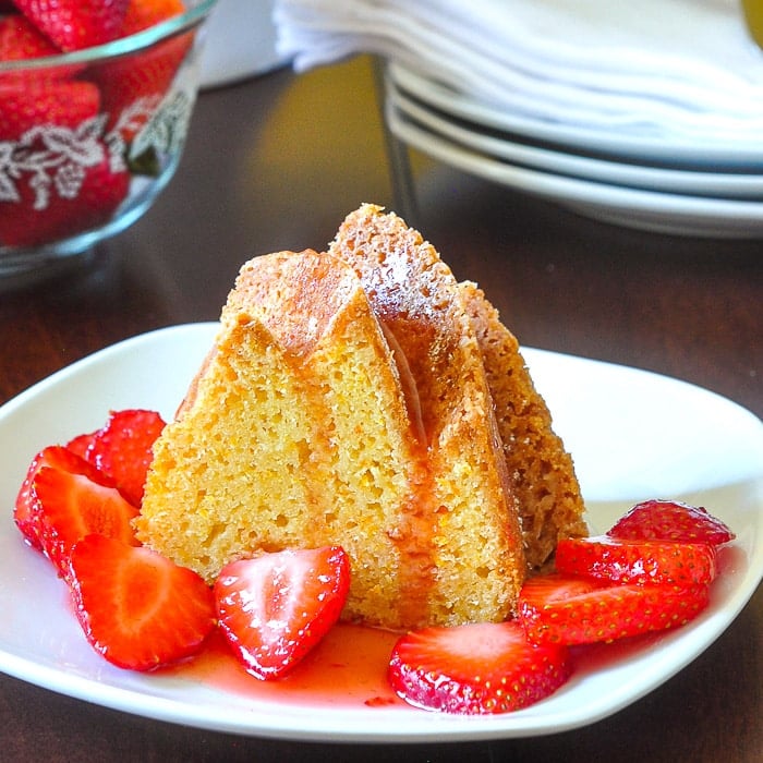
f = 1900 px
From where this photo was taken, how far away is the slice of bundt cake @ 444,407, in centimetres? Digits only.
40.3
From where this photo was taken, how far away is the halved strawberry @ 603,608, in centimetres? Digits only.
37.4
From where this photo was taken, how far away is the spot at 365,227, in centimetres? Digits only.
42.9
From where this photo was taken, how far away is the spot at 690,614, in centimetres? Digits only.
37.8
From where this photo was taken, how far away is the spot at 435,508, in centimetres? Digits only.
40.0
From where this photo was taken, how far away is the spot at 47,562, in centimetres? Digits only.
41.9
